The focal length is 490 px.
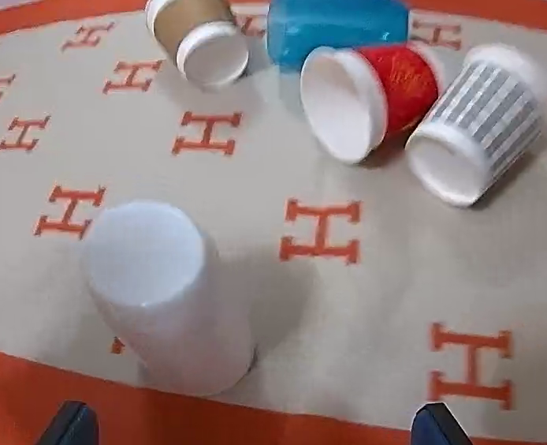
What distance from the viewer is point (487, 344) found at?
9.62 inches

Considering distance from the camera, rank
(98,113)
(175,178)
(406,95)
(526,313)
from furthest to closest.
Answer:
(98,113), (175,178), (406,95), (526,313)

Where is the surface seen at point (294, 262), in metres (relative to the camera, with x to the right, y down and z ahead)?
(0.012, 0.024, 0.288)

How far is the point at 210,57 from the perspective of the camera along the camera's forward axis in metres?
0.369

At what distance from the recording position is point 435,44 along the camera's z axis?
40.8 cm

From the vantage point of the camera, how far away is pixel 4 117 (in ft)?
1.388

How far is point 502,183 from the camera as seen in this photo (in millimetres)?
308

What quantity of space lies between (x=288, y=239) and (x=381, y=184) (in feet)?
0.243

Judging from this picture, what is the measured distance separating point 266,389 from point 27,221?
224mm

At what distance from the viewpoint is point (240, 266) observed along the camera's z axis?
29.1cm

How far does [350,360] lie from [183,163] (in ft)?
0.611

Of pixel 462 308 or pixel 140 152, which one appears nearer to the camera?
pixel 462 308

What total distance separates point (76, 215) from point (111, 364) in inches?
4.83

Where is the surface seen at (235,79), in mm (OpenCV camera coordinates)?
(-31, -122, 399)

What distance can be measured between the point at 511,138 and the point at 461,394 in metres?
0.153

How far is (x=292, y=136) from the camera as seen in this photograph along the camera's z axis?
1.152 ft

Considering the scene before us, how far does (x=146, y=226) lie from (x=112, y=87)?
0.276 m

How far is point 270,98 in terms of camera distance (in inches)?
14.96

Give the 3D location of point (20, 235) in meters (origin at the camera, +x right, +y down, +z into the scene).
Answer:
(-0.188, 0.005, 0.328)

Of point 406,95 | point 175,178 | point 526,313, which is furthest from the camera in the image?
point 175,178

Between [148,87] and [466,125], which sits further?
[148,87]

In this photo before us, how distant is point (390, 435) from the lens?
0.222 metres

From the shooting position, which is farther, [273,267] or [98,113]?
[98,113]
